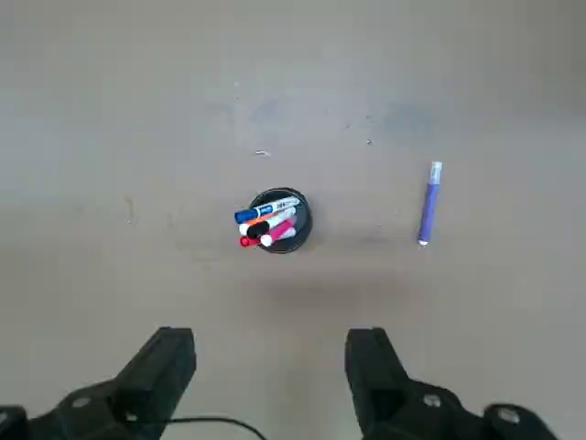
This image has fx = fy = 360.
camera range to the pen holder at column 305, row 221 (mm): 560
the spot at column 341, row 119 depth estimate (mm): 557
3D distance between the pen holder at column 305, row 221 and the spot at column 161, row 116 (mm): 286
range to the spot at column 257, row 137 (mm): 567
